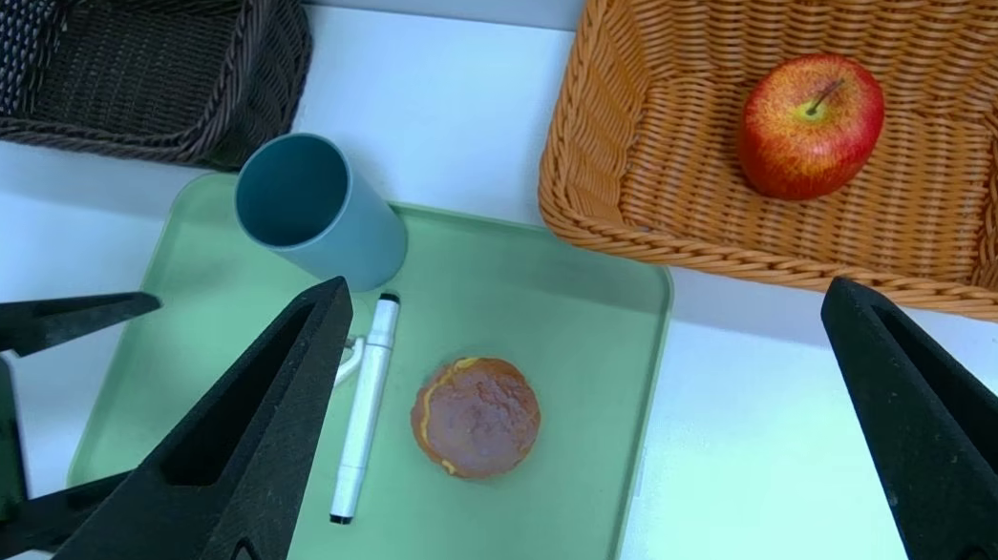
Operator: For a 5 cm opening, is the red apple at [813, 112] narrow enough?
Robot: no
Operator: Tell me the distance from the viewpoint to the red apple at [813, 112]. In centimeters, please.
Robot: 34.2 cm
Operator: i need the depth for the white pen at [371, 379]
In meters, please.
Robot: 0.414 m
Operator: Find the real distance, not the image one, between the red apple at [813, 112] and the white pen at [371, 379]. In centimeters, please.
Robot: 31.4 cm
